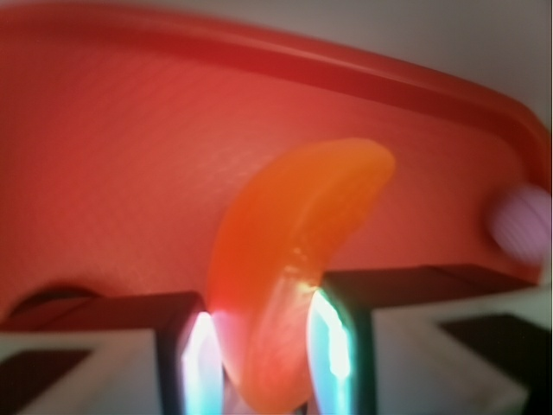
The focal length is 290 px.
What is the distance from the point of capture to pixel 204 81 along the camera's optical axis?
161mm

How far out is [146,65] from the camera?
159 millimetres

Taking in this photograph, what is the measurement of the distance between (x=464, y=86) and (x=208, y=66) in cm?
14.6

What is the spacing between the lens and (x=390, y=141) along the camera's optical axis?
0.542 feet

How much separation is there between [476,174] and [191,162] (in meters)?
0.173

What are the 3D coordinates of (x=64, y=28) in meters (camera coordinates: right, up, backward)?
(-0.116, 0.107, -0.152)

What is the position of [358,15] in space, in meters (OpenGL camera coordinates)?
(0.051, 0.105, -0.145)

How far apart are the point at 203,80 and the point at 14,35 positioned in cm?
12.5

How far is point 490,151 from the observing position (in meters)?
0.167

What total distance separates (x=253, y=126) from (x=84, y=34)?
112 millimetres

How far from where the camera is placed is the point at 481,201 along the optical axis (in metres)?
0.169

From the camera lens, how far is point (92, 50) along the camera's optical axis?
15.7 centimetres

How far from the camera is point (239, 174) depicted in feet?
0.541

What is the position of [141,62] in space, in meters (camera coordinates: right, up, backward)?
(-0.070, 0.085, -0.158)

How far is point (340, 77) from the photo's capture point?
6.14 inches

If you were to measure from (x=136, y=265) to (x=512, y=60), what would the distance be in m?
0.254

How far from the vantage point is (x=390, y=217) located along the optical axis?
0.552ft

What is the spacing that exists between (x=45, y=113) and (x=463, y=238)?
0.868 ft
